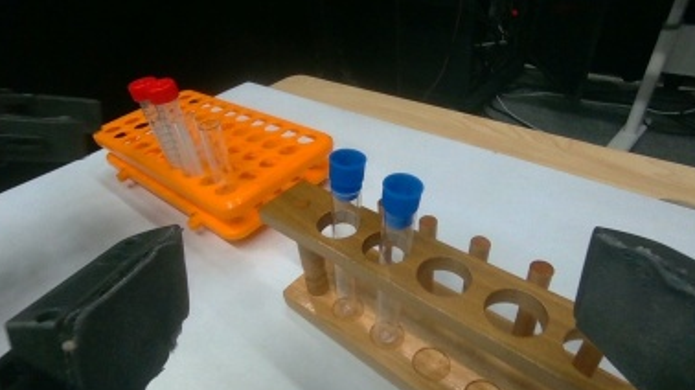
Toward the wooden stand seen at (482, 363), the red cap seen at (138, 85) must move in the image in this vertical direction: down.
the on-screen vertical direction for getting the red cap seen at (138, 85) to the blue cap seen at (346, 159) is down
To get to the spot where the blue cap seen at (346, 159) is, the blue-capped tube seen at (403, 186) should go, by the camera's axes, 22 millimeters to the left, 13 millimeters up and 16 millimeters forward.
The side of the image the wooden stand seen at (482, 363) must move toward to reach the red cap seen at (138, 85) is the left.
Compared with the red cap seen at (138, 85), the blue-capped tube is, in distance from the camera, closer.
